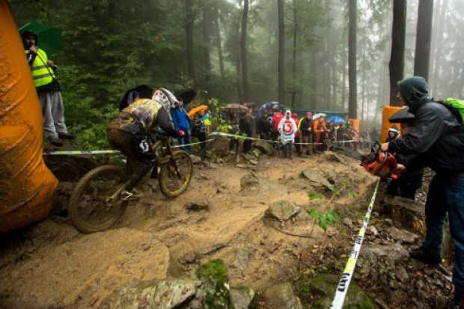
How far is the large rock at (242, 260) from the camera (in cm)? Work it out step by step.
Edge pixels: (245, 247), (238, 270)
Actual size ~ 29.6 cm
Size in pixels = sqrt((245 - 238)**2 + (270 - 247)**2) = 24 px
Focal length ~ 240 px
Distance from the camera = focal length * actual size / size in pixels = 240 * 29.6 / 24 = 296.0 cm
